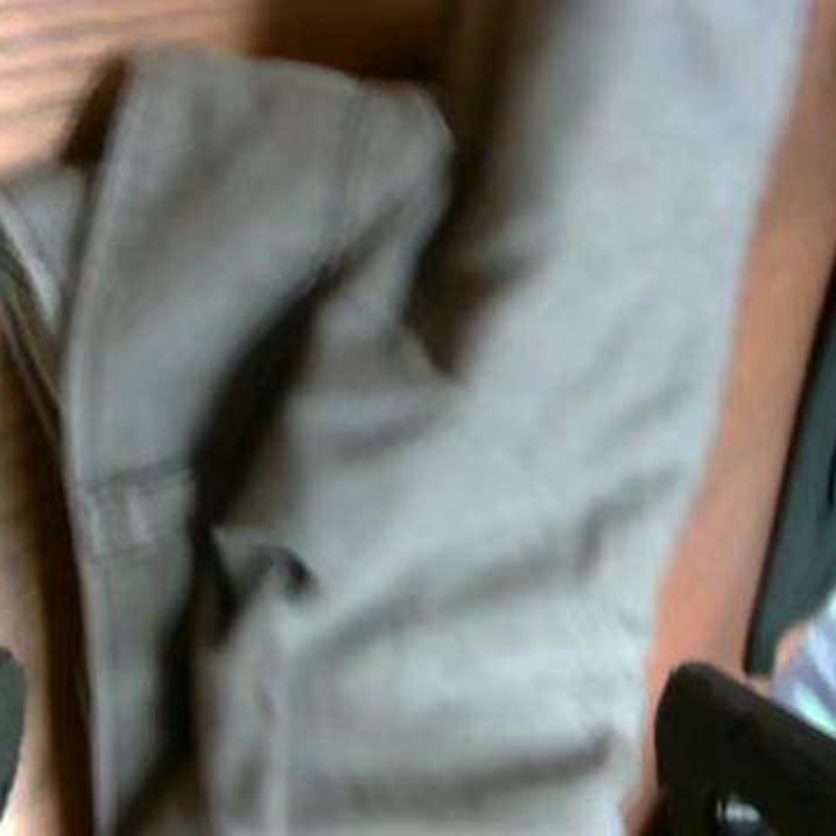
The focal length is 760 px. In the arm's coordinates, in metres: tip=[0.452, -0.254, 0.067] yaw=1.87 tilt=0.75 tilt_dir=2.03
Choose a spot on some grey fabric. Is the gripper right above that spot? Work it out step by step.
Grey fabric: pixel (368, 300)
Where the gripper would land: (120, 522)
Error right in the image ≈ 0.040 m
Error up in the image ≈ 0.038 m
Image right, in the arm's axes = (cos(yaw), sin(yaw)) = (cos(1.87), sin(1.87)) = (-0.295, 0.956)
Image up, in the arm's axes = (-sin(yaw), cos(yaw)) = (-0.956, -0.295)
Move = error right * image right + error up * image up = 0.040 * (-0.295, 0.956) + 0.038 * (-0.956, -0.295) = (-0.048, 0.027) m
New position = tip + move = (0.452, -0.254) + (-0.048, 0.027) = (0.404, -0.227) m
Distance to move = sqrt((-0.048)^2 + 0.027^2) = 0.055 m
Lined up (within 0.02 m)? 0.055 >= 0.02, so no
